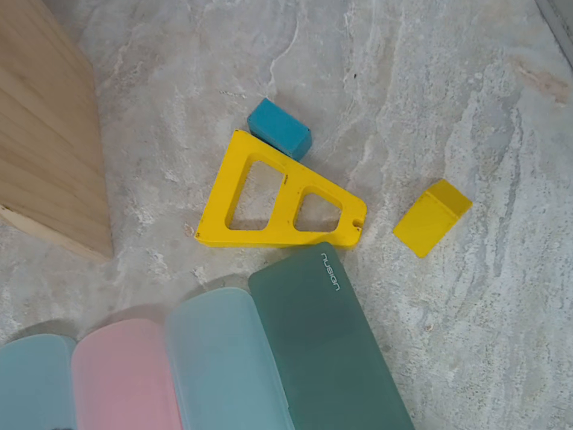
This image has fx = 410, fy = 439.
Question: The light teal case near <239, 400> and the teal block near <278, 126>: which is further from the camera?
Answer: The teal block

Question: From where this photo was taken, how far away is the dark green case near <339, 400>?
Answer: 275mm

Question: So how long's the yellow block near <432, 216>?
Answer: 54mm

